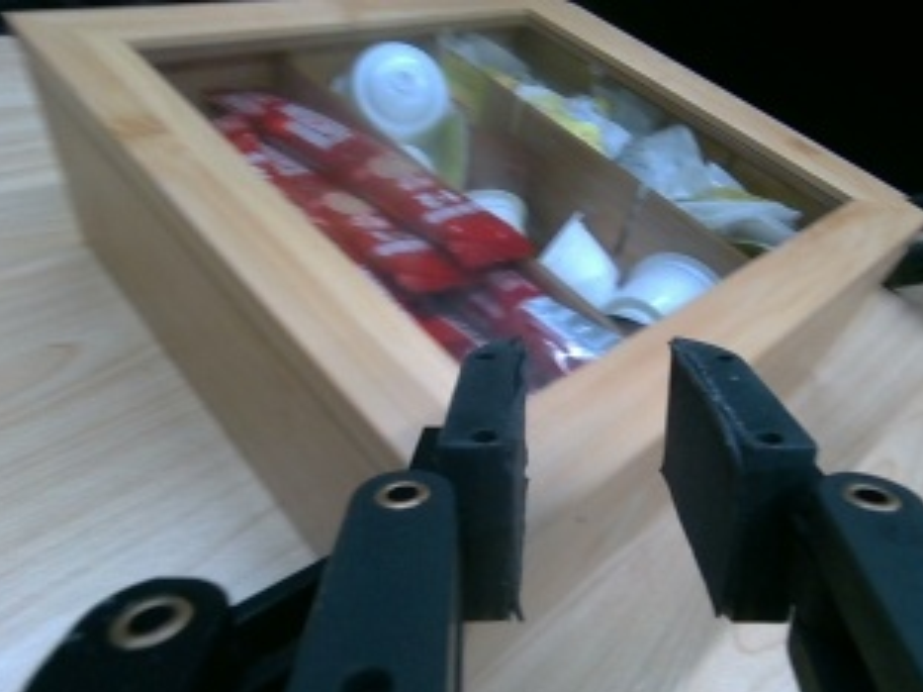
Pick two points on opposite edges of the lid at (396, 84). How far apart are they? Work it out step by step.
Physical size: about 3.9 cm
Endpoints: (363, 51), (434, 123)
Apparent size = sqrt((434 - 363)^2 + (123 - 51)^2) = 101 px
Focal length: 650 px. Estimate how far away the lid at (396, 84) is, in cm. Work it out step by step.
Distance from the camera = focal length * physical size / apparent size = 650 * 3.9 / 101 = 25.1 cm
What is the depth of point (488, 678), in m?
0.181
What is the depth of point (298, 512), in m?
0.187
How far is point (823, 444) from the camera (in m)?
0.277
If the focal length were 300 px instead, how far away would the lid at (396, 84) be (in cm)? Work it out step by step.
Distance from the camera = focal length * physical size / apparent size = 300 * 3.9 / 101 = 11.6 cm
